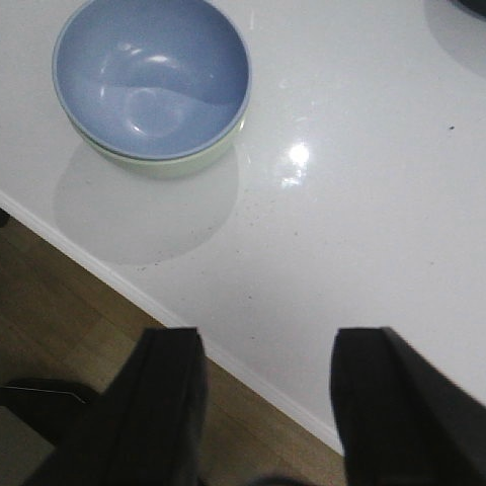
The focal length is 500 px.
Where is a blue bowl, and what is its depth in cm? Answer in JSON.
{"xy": [153, 75], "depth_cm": 40.2}
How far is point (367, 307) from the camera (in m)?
0.358
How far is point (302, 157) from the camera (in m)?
0.408
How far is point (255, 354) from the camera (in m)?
0.342
